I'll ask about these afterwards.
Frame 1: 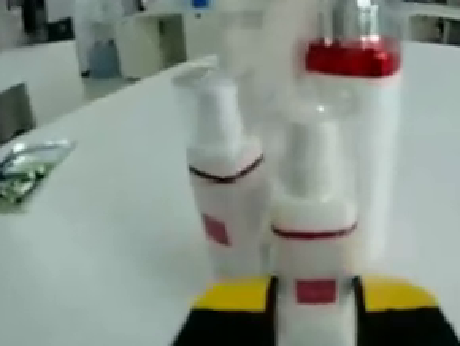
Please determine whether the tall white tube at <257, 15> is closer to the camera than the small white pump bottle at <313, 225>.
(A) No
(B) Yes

A

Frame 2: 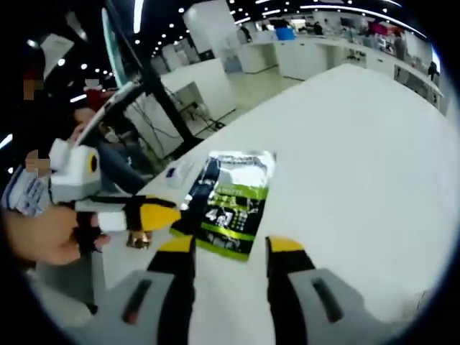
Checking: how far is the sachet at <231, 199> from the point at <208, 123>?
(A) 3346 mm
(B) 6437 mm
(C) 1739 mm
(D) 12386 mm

C

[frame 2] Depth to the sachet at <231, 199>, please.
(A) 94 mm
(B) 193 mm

B

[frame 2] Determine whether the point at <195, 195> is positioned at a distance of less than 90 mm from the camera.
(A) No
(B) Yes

A

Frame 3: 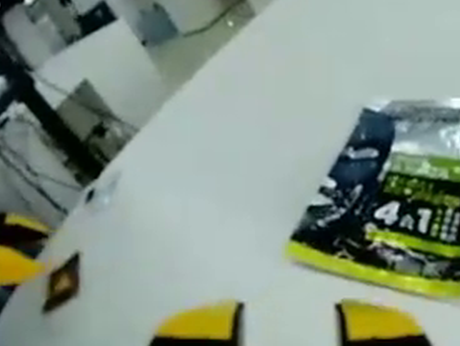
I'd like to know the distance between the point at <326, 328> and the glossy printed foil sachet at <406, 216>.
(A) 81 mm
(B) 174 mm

A

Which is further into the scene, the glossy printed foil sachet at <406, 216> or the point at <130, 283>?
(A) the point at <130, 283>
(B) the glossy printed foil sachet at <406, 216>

A

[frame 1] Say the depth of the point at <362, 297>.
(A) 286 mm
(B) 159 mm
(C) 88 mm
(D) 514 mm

C

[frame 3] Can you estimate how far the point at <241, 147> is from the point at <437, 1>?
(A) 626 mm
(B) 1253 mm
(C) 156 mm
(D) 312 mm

D

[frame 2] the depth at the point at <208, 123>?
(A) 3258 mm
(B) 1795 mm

B

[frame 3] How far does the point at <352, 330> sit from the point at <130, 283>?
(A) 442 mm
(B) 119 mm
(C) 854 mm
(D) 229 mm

D

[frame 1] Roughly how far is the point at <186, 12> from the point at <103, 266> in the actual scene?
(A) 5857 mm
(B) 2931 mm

B

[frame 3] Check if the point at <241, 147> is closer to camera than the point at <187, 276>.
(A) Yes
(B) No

B

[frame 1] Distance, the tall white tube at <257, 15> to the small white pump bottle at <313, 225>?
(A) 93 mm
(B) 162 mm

A

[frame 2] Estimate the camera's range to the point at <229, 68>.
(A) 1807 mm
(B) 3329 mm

B

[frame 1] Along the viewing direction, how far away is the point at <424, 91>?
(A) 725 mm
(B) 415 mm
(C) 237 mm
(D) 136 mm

B

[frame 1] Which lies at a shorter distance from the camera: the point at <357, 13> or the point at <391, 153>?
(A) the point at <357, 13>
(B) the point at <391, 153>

A

